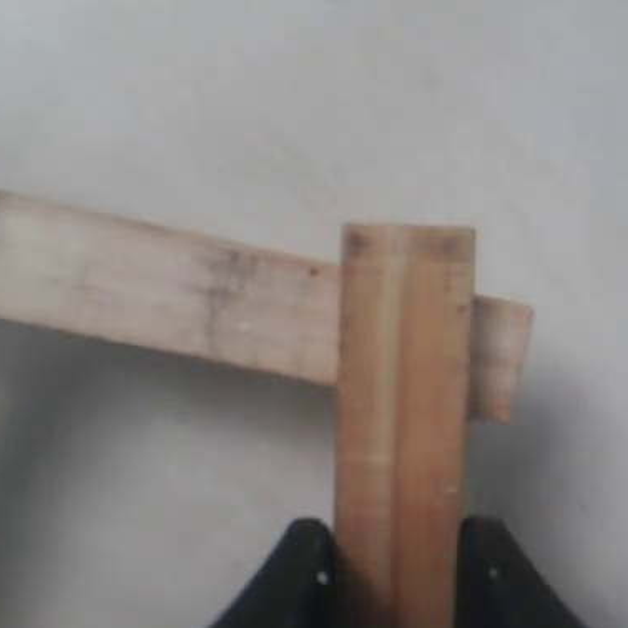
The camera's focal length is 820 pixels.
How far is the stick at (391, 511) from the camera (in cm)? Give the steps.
Real span ≈ 1.5 cm
Edge pixels: (337, 509), (460, 515)
Span in the image = √((460 − 337)² + (515 − 509)²) = 123 px
Depth = focal length × real span / span in the image = 820 × 1.5 / 123 = 10.0 cm
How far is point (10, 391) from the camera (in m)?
0.151
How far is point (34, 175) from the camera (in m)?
0.149
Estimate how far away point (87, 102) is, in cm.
14.9
